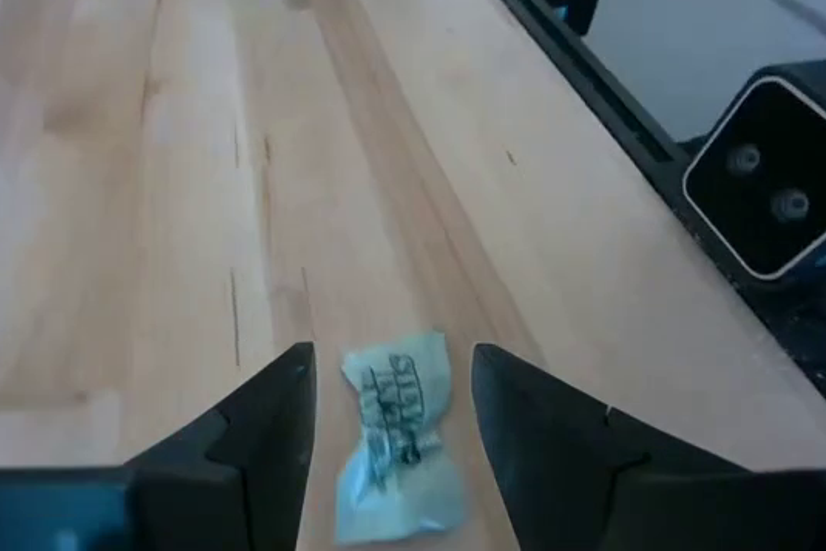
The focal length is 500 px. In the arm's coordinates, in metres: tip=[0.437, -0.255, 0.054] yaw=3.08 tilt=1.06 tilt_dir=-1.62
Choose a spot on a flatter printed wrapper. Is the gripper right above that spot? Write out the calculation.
Flatter printed wrapper: at (399, 488)
Going straight down, the gripper lands at: (391, 419)
Offset right in the image: about 0.001 m
Offset up in the image: about -0.018 m
Image right, in the arm's axes = (cos(yaw), sin(yaw)) = (cos(3.08), sin(3.08)) = (-0.998, 0.062)
Image up, in the arm's axes = (-sin(yaw), cos(yaw)) = (-0.062, -0.998)
Move = offset right * image right + offset up * image up = 0.001 * (-0.998, 0.062) + (-0.018) * (-0.062, -0.998) = (0.000, 0.018) m
Target = tip + move = (0.437, -0.255) + (0.000, 0.018) = (0.437, -0.237) m
Length of the move = sqrt(0.000^2 + 0.018^2) = 0.018 m
Lined up (within 0.02 m)? 0.018 < 0.02, so yes
